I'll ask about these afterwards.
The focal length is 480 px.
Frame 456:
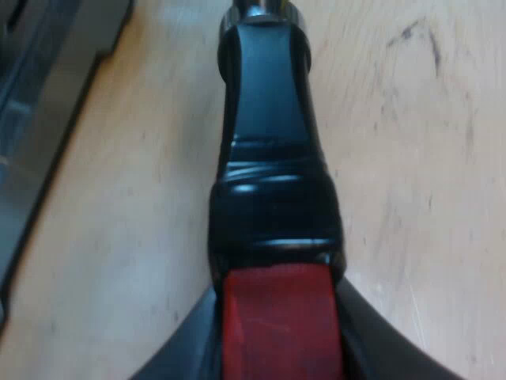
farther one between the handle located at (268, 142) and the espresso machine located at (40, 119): The espresso machine.
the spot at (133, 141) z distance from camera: 0.29 m.
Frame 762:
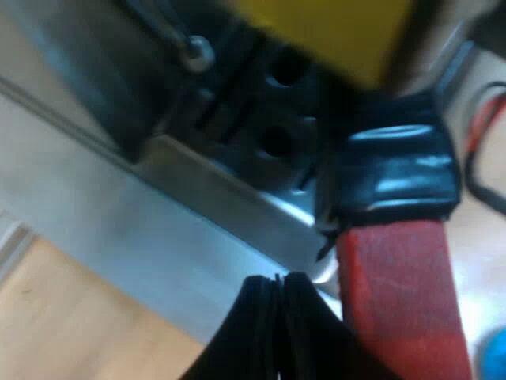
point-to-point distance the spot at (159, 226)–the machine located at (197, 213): 0.02 m.
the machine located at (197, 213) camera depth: 0.25 m.
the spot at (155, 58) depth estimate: 0.22 m.
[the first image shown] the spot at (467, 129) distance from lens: 0.29 m.
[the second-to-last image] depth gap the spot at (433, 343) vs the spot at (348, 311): 0.15 m.
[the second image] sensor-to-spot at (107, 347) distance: 0.28 m.
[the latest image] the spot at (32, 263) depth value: 0.29 m.
